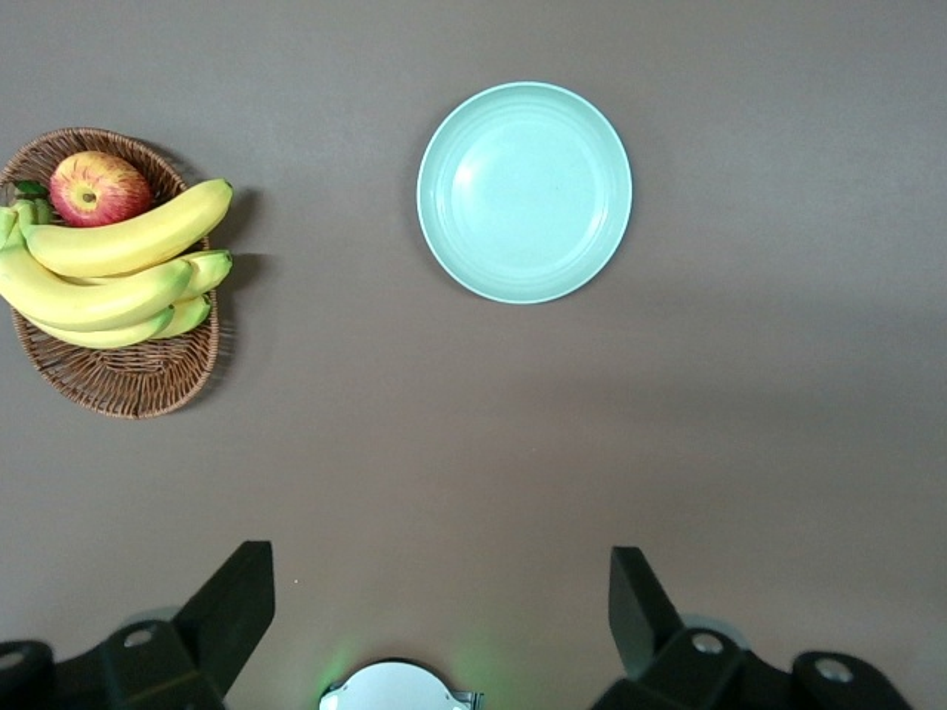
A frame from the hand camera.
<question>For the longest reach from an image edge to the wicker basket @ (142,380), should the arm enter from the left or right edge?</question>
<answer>right</answer>
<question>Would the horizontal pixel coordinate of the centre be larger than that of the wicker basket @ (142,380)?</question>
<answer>yes</answer>
